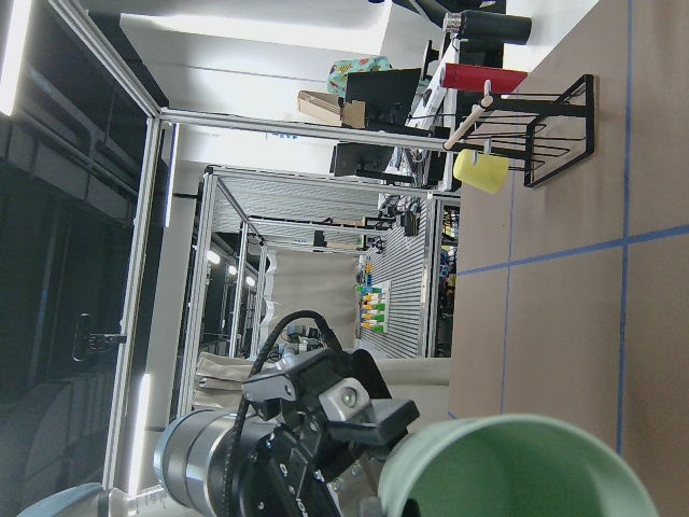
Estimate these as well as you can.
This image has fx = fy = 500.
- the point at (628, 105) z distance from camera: 27.3 inches
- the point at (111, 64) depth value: 43.4 inches
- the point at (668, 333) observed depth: 22.9 inches
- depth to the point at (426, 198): 85.1 inches
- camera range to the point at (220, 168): 84.7 inches
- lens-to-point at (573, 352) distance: 31.0 inches
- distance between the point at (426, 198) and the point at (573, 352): 56.3 inches
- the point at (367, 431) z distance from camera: 8.4 inches
